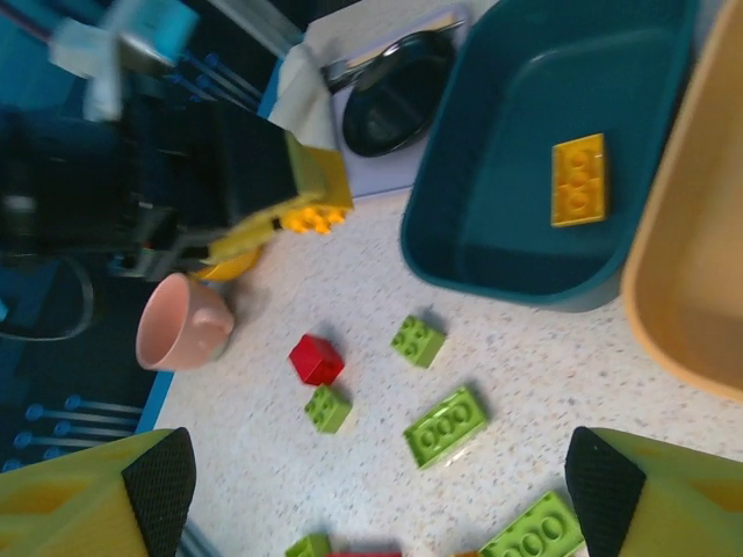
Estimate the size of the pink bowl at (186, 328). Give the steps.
True size ≈ 10.7 cm
Edge pixels: (164, 370), (204, 285)
Size in pixels = √((204 - 164)² + (370 - 285)²) = 94 px
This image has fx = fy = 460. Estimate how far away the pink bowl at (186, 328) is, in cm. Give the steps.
Depth = focal length · true size / size in pixels = 460 · 10.7 / 94 = 52.4 cm
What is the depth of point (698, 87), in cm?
23.7
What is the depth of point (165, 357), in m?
0.503
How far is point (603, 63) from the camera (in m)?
0.349
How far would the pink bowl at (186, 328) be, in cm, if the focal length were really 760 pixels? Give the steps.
Depth = focal length · true size / size in pixels = 760 · 10.7 / 94 = 86.5 cm
